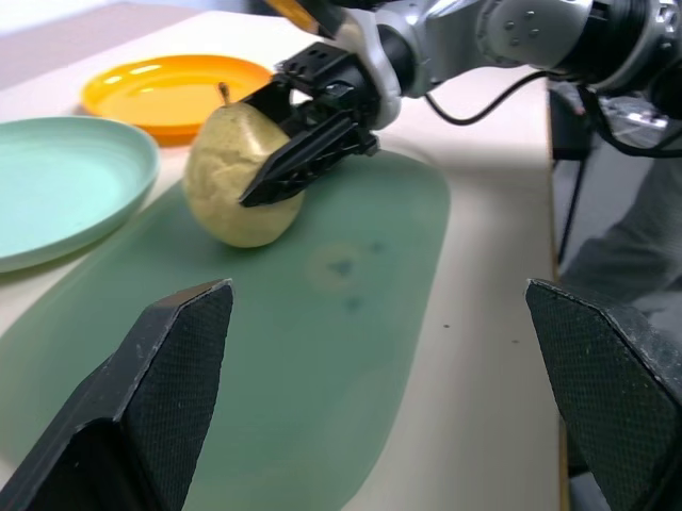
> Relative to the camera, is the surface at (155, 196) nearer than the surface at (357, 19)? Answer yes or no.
No.
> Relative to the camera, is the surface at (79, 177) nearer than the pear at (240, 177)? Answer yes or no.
No.
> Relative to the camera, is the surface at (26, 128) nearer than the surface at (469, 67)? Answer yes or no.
No.
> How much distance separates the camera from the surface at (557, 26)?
25.0 centimeters.
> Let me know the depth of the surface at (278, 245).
27.2 centimeters.
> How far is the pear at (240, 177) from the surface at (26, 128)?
25.3 centimeters.
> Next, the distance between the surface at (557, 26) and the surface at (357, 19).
12.2 centimeters.
